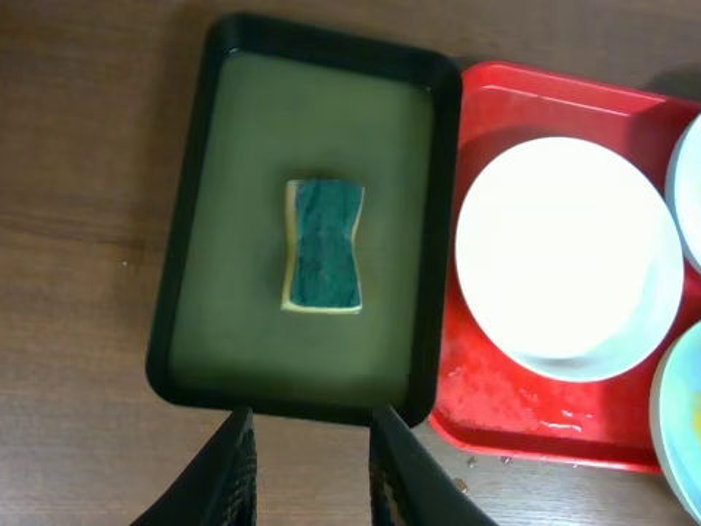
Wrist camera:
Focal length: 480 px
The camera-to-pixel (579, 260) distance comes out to 394 mm.
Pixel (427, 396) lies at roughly 323 mm from the camera.
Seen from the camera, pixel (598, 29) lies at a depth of 439 mm.
